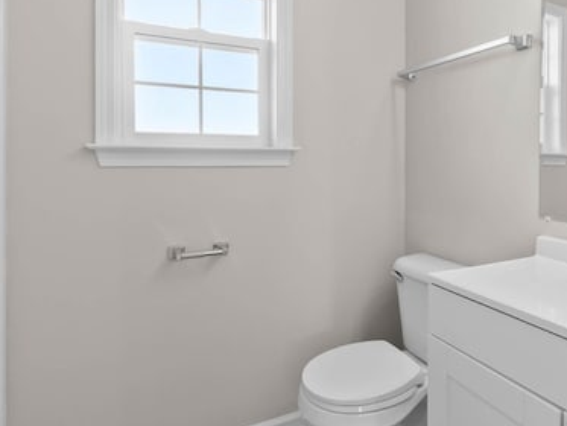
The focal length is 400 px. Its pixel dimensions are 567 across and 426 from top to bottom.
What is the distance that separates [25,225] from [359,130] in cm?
129

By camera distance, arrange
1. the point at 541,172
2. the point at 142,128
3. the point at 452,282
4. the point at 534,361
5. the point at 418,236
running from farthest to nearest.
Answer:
the point at 418,236
the point at 142,128
the point at 541,172
the point at 452,282
the point at 534,361

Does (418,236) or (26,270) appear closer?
(26,270)

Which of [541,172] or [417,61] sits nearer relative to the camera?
[541,172]

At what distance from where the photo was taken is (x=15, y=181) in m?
1.35

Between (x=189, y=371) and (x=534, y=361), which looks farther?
(x=189, y=371)

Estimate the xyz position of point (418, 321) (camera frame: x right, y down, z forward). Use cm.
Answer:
(54, 42, 158)

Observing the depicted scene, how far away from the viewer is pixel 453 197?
1.57 meters

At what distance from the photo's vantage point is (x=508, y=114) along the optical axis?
129 centimetres

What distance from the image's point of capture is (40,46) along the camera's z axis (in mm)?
1312

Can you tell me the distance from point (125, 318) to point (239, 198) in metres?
0.57

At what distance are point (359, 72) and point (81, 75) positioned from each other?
1085 millimetres

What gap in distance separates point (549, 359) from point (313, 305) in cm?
107

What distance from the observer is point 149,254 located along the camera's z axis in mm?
1513

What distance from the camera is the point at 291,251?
5.57 feet

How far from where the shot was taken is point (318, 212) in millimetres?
1723

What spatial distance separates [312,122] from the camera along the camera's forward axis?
5.44ft

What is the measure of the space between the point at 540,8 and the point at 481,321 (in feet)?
3.25

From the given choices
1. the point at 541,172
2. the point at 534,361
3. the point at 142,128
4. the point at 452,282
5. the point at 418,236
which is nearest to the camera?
the point at 534,361

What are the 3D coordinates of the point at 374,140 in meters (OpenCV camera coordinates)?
(0.43, -0.34, 1.78)

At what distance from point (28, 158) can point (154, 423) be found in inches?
40.4

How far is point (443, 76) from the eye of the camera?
61.4 inches

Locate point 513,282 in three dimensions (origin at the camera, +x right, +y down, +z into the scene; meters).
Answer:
(0.62, 0.18, 1.04)
